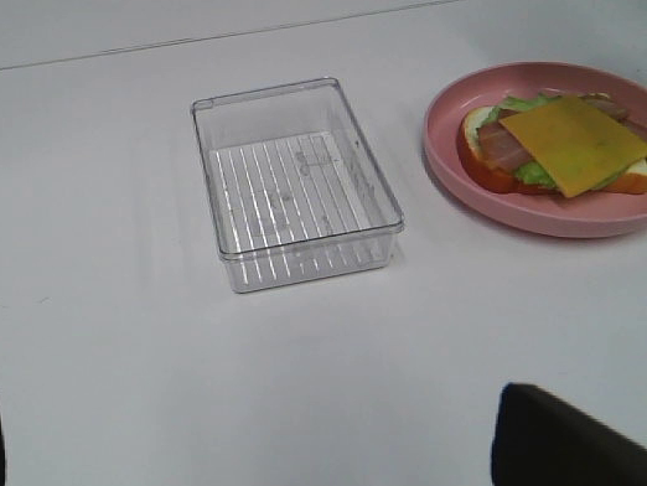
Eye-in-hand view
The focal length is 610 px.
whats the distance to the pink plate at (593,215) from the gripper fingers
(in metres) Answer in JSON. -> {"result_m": 0.447}
